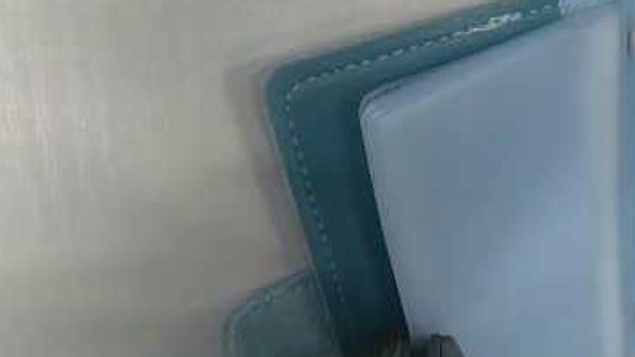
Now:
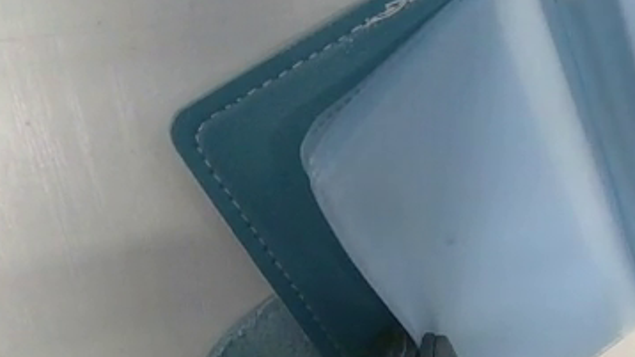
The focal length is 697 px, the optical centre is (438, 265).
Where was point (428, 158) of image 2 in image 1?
[493, 165]
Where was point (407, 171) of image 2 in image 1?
[472, 173]
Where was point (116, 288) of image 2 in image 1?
[177, 230]
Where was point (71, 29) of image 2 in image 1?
out of view
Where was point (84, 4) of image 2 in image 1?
out of view
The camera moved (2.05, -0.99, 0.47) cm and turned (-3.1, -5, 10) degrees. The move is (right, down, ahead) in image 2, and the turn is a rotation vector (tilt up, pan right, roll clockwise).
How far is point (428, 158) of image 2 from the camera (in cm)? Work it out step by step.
Same point in image 1: (493, 165)
Lens distortion: small
Corrected for the turn = (493, 165) rotated by (3.1, 5, -10) degrees = (533, 112)
Parallax in x = 533 − 428 = 105 px
Pixels from centre = 533 − 438 = 95 px
Depth = (focal length × move right − pixels from centre × move ahead) ÷ parallax = (697 × 2.05 − 95 × 0.47) ÷ 105 = (1428.85 − 44.65) ÷ 105 = 1384.2 ÷ 105 = 13.2 cm
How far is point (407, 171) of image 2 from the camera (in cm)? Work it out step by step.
Same point in image 1: (472, 173)
Lens distortion: small
Corrected for the turn = (472, 173) rotated by (3.1, 5, -10) degrees = (514, 124)
Parallax in x = 514 − 407 = 107 px
Pixels from centre = 514 − 438 = 76 px
Depth = (focal length × move right − pixels from centre × move ahead) ÷ parallax = (697 × 2.05 − 76 × 0.47) ÷ 107 = (1428.85 − 35.72) ÷ 107 = 1393.13 ÷ 107 = 13.0 cm
